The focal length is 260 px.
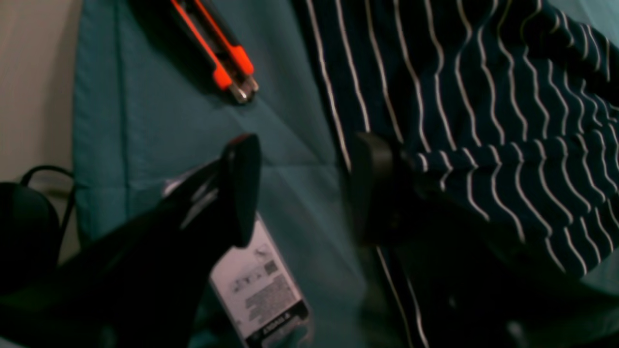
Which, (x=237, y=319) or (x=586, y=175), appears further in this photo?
(x=586, y=175)

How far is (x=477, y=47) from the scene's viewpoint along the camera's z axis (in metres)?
0.259

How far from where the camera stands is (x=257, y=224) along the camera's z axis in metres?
0.185

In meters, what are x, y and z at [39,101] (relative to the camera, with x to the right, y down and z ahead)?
(-0.190, -0.052, 0.178)

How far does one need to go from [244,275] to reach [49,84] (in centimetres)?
19.1

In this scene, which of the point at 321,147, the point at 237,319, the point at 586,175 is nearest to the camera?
the point at 237,319

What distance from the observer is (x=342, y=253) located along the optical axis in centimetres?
21.0

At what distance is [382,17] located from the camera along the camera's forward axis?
0.240 meters

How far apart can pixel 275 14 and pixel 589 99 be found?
1.122 feet

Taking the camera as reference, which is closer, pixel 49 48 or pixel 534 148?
pixel 49 48

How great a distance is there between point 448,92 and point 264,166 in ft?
0.598

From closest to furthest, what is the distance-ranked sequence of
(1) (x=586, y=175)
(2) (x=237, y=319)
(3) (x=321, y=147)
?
(2) (x=237, y=319) → (3) (x=321, y=147) → (1) (x=586, y=175)

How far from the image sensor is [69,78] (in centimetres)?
18.4

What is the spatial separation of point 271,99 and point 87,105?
12.7 centimetres

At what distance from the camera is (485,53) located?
26.1 cm

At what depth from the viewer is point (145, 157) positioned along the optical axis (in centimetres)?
18.5

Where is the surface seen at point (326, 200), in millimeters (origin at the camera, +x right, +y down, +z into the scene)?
(9, 19, 211)

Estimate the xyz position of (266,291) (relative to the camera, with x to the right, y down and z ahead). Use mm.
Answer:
(-33, 79, 180)

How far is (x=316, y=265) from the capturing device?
8.04 inches

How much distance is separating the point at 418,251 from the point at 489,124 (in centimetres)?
22.5

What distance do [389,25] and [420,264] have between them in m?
0.232

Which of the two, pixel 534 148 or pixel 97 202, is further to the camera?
pixel 534 148

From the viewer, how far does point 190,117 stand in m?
0.196
